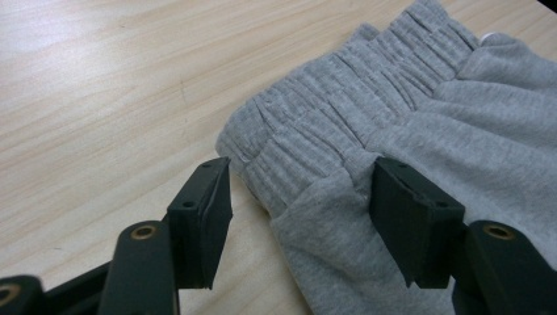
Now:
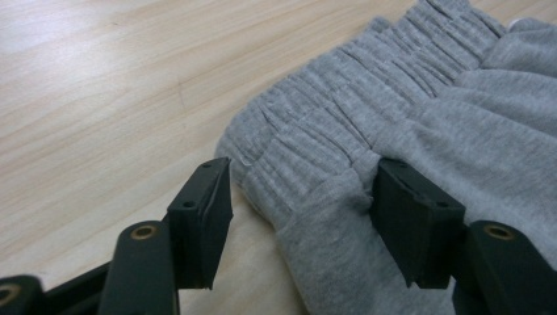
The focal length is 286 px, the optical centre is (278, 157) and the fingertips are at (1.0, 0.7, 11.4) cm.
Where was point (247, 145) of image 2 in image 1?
[245, 144]
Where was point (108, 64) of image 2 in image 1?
[116, 64]
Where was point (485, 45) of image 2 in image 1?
[460, 57]
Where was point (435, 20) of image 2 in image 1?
[416, 33]
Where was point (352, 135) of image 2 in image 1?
[345, 135]
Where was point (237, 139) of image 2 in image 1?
[235, 137]
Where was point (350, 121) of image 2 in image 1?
[344, 121]
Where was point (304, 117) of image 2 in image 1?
[299, 118]
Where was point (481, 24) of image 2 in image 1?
[457, 37]
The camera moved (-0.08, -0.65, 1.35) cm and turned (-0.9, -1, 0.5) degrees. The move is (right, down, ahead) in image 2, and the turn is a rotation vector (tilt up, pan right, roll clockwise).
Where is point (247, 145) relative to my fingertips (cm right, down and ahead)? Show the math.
Match in image 1: (245, 144)
Lens distortion: small
With the camera's turn undone = (245, 144) rotated by (0.9, 1, -0.5) degrees = (250, 140)
Shift in y = 140 − 145 = -5 px, too small to triangulate
Estimated depth ≈ 12.4 cm
Right of the camera = (x − centre x) × depth / focal length = (247 − 278) × 12.4 / 286 = -1.3 cm
Down from the camera = (y − centre y) × depth / focal length = (145 − 157) × 12.4 / 286 = -0.5 cm
From the fingertips = (right, down, depth) − fingertips = (-1.3, -0.5, 12.4) − (1.0, 0.7, 11.4) = (-2.3, -1.2, 1.0) cm
If I closed now, would that point be between the fingertips? maybe
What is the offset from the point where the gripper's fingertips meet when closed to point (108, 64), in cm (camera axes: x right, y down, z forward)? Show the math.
Match in image 1: (116, 64)
Lens distortion: small
With the camera's turn undone = (116, 64) rotated by (0.9, 1, -0.5) degrees = (121, 61)
Shift in x = 121 − 108 = 13 px
Pixels from centre = 121 − 278 = -157 px
Depth = (focal length × move right − pixels from centre × move ahead) / shift = (286 × (-0.08) − (-157) × 1.35) / 13 = (-22.88 − (-211.95)) / 13 = 189.07 / 13 = 14.5 cm
Right of the camera = (x − centre x) × depth / focal length = (108 − 278) × 14.5 / 286 = -8.6 cm
Down from the camera = (y − centre y) × depth / focal length = (64 − 157) × 14.5 / 286 = -4.7 cm
From the fingertips = (right, down, depth) − fingertips = (-8.6, -4.7, 14.5) − (1.0, 0.7, 11.4) = (-9.6, -5.4, 3.1) cm
If I closed now, would that point be between the fingertips? no
